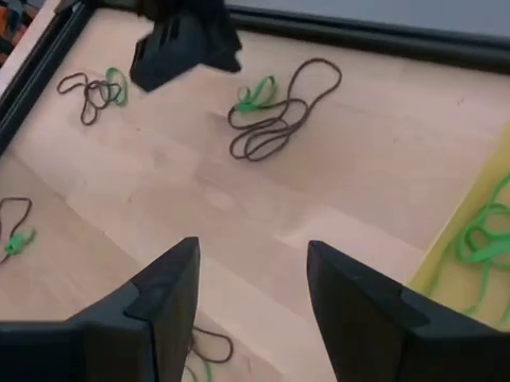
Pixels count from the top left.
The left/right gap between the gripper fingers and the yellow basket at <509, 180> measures 7.8 inches right.
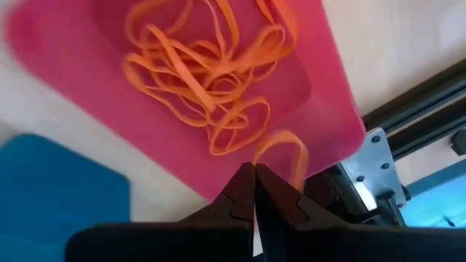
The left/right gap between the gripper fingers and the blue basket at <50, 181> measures 6.0 inches left.
